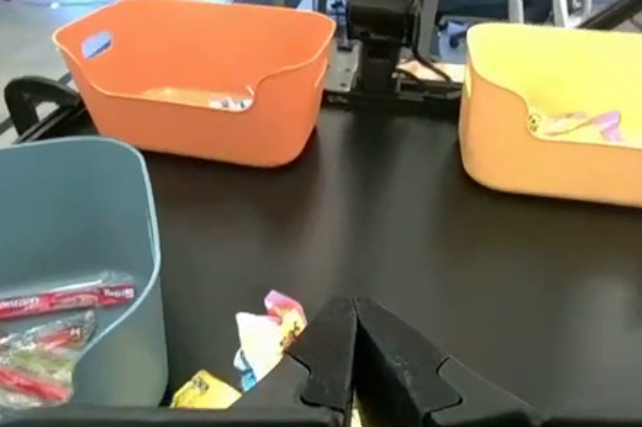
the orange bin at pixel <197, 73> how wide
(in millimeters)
263 mm
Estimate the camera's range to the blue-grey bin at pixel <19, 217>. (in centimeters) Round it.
34 cm
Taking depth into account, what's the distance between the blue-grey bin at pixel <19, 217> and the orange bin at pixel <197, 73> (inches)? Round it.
14 in
